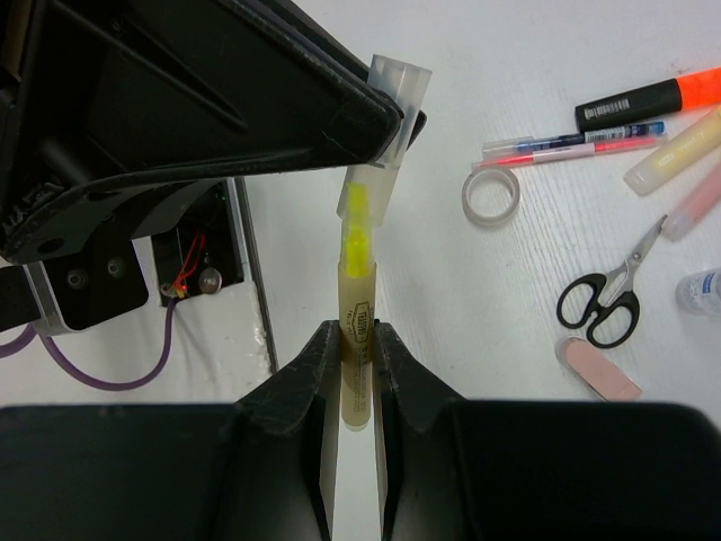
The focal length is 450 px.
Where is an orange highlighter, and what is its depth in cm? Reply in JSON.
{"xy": [692, 90], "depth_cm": 33.9}
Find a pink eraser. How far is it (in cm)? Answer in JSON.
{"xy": [597, 371], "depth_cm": 32.5}
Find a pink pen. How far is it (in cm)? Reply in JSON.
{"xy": [690, 213], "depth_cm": 33.3}
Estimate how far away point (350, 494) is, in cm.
41.5
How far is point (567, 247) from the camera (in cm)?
37.2
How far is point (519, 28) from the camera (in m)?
0.403
